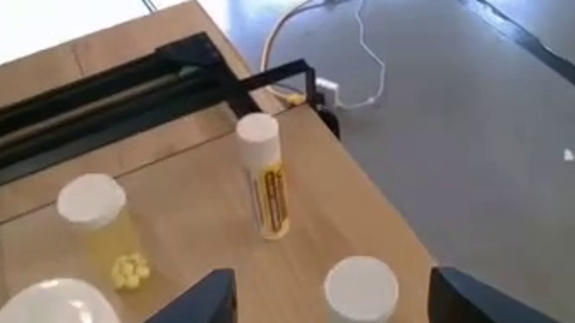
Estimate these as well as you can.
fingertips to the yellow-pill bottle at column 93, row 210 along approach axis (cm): 12
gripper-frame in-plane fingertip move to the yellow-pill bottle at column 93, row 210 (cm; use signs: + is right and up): (-9, -3)
